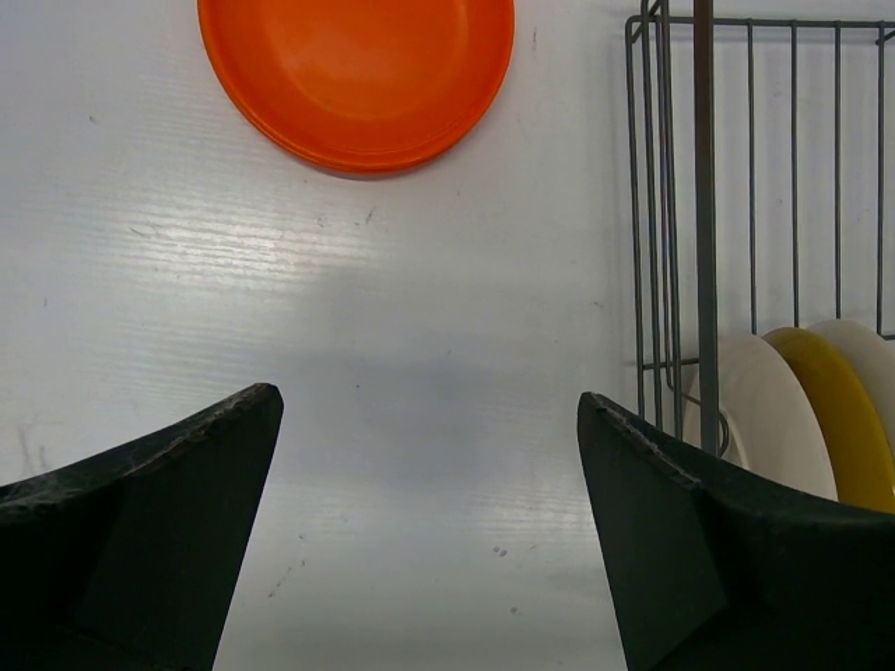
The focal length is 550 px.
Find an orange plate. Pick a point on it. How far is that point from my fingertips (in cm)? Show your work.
Where the fingertips would meet: at (425, 402), depth: about 14.9 cm
Orange plate: at (358, 84), depth: about 28.1 cm
Ahead = object depth - fingertip depth = 28.1 - 14.9 = 13.2 cm
Right of the fingertips: about -4.0 cm
Down from the fingertips: about -14.8 cm
Total distance = sqrt(ahead^2 + right^2 + down^2) = sqrt(13.2^2 + (-4.0)^2 + (-14.8)^2) = 20.2 cm
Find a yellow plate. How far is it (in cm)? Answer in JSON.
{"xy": [849, 422], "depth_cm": 22.5}
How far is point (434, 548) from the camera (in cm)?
32.2
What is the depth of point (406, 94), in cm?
28.6
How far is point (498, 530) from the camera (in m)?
0.329
